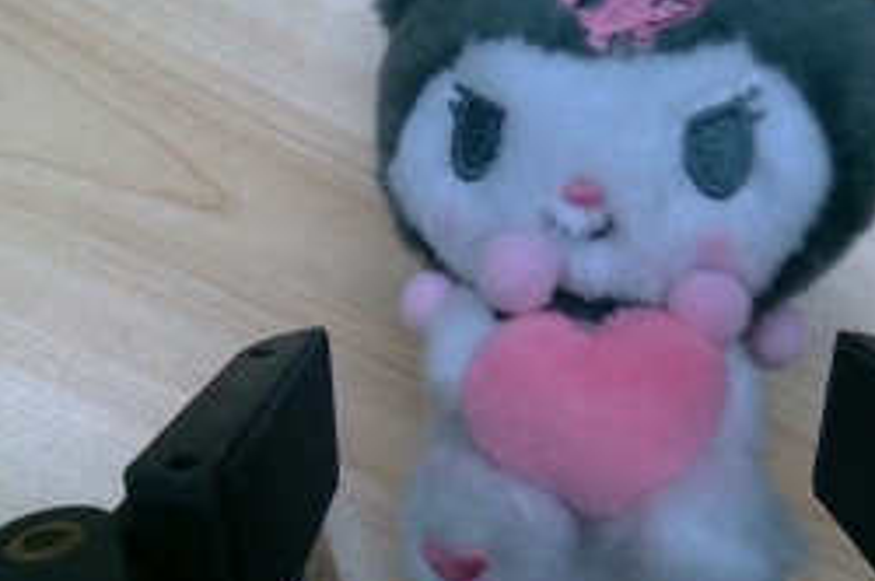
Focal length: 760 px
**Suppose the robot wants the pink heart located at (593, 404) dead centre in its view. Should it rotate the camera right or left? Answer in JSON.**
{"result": "right"}

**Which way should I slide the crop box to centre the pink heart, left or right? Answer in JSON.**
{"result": "right"}

